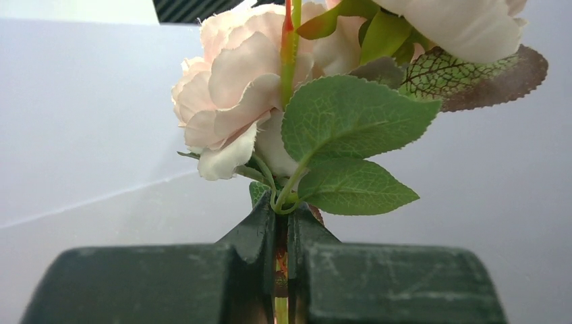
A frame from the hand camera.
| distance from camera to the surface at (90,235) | 587 millimeters |
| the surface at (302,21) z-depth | 87 millimeters |
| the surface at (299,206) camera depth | 117 millimeters |
